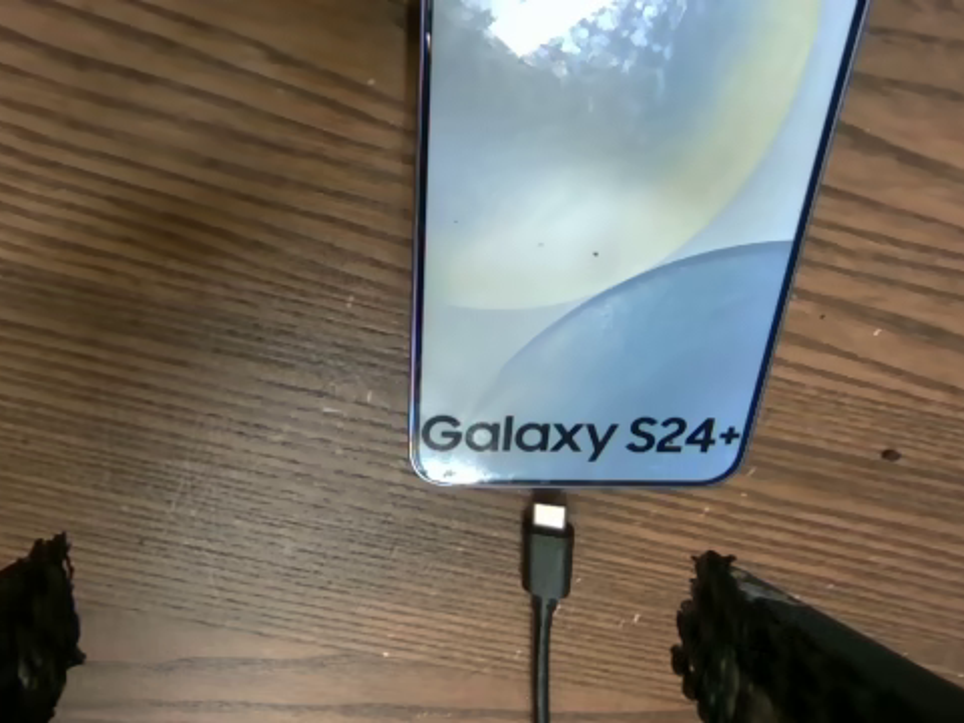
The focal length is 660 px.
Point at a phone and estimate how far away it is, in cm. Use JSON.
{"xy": [627, 221], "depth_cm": 12.5}
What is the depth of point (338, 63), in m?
0.120
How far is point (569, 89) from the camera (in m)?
0.116
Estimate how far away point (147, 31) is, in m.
0.118
